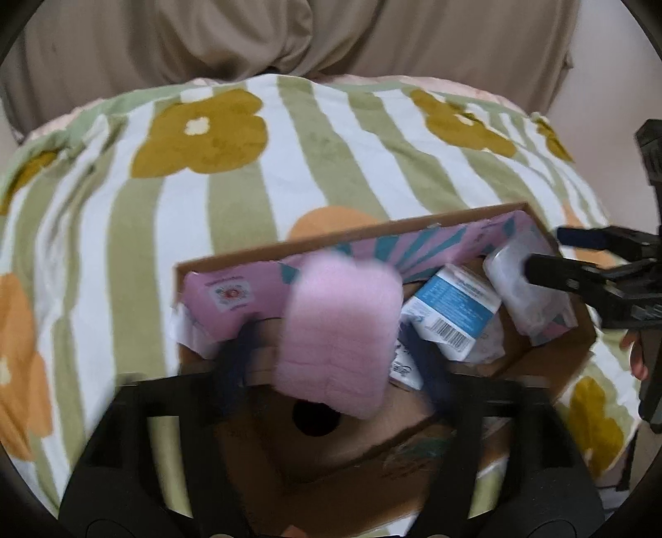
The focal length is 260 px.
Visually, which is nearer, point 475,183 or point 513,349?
point 513,349

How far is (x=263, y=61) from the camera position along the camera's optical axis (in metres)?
0.415

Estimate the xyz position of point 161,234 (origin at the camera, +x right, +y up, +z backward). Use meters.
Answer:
(-0.201, 0.026, -0.255)

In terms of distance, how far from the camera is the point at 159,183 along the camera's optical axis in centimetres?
29.3

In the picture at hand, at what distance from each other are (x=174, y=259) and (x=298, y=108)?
1.180 feet

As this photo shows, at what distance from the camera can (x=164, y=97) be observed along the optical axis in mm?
408

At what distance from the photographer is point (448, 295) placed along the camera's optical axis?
0.201 meters

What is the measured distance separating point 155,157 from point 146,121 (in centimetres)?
15.4

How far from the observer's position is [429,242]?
196 millimetres

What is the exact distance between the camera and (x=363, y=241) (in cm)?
17.1

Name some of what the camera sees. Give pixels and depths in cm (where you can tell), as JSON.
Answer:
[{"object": "open cardboard box", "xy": [331, 242], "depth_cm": 16.1}, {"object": "fluffy pink towel roll", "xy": [339, 331]}]

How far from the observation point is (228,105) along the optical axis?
0.408 m

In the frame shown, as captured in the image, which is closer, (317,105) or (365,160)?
(365,160)

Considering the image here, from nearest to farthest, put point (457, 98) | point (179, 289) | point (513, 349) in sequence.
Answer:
point (179, 289) < point (513, 349) < point (457, 98)

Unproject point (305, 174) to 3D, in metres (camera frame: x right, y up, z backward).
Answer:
(-0.036, 0.117, -0.348)

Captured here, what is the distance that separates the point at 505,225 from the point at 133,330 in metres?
0.414

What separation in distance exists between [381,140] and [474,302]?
12.98 inches

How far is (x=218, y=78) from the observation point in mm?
453
